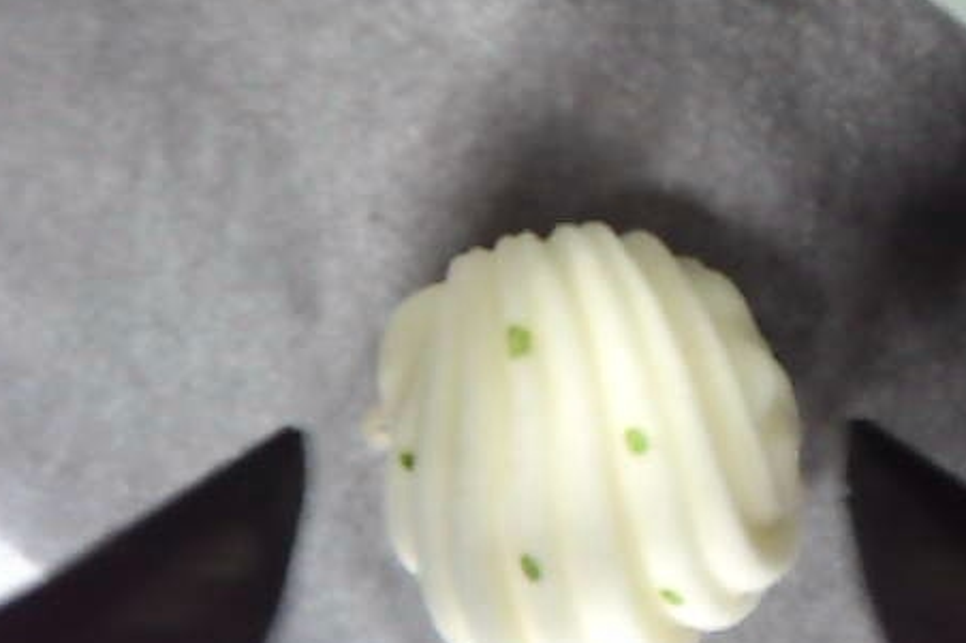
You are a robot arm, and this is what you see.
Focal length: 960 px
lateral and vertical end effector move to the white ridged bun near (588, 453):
0.1cm right, 1.2cm up
